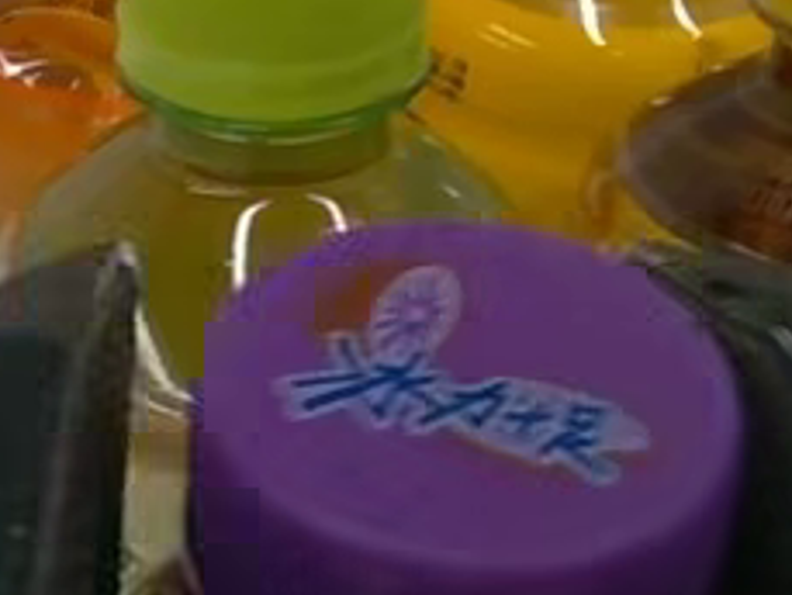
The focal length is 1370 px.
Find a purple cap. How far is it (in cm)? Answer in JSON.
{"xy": [472, 441], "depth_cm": 7.2}
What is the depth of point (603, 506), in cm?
6.7
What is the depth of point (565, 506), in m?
0.067
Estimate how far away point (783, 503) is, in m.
0.071
